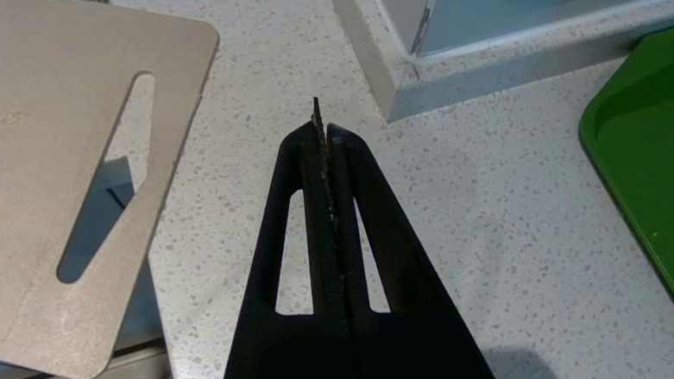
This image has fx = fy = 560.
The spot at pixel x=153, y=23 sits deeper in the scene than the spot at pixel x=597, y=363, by 5.1 cm.
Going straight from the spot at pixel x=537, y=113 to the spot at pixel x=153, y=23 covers 27.8 cm.
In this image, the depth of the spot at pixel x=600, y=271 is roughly 35.4 cm.
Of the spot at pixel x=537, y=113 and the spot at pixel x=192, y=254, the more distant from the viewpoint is the spot at pixel x=537, y=113.
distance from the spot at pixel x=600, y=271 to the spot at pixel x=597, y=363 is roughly 5.4 cm
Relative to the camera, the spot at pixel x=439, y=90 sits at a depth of 36.6 cm.
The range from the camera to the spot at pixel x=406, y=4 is 33.0 cm.
